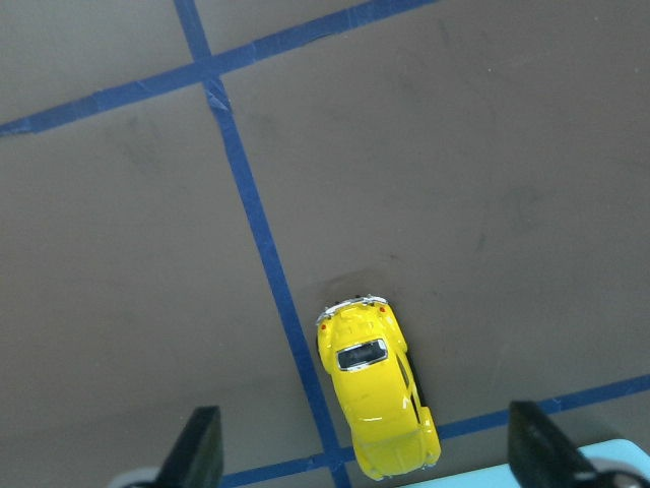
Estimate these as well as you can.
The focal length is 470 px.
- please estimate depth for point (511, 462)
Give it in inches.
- 6 inches.
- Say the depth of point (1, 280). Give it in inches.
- 11 inches.
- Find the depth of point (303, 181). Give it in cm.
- 25 centimeters.
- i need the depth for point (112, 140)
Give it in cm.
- 25 centimeters.
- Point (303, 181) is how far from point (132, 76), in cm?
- 10 centimeters.
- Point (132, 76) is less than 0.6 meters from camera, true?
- Yep.
